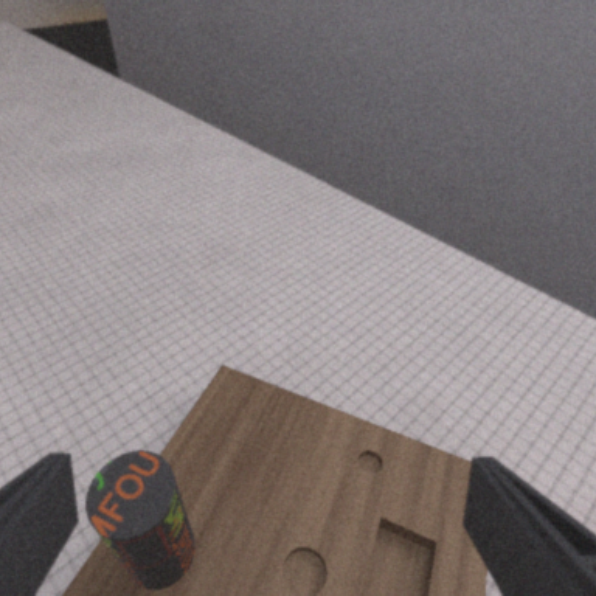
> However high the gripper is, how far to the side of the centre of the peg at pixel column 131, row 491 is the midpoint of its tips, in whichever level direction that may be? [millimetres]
Roughly 40 mm
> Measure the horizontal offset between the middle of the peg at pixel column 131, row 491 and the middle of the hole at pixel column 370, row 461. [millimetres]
Roughly 86 mm
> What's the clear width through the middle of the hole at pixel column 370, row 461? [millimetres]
Roughly 10 mm
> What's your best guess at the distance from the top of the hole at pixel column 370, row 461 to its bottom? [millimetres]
Roughly 4 mm
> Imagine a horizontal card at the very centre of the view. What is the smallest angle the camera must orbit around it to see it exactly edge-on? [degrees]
Roughly 43°
